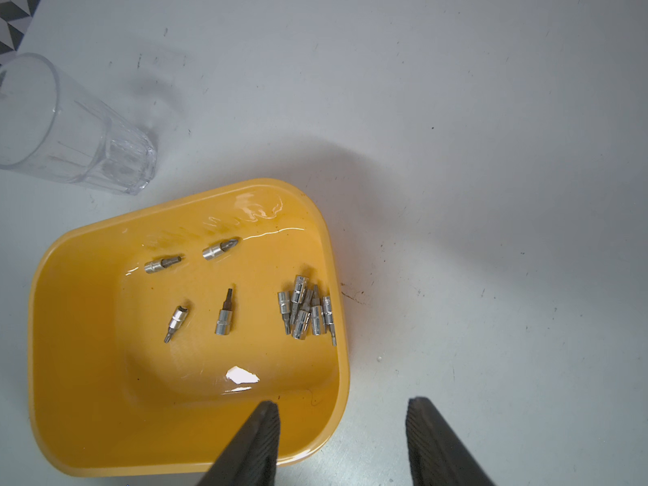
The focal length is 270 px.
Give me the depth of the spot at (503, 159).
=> 8.5 in
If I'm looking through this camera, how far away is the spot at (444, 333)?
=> 8.2 in
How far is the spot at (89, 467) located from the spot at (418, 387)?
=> 9.3 in
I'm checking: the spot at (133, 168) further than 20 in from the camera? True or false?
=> False
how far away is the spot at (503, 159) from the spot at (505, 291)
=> 3.7 in
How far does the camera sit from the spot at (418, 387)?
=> 8.1 in
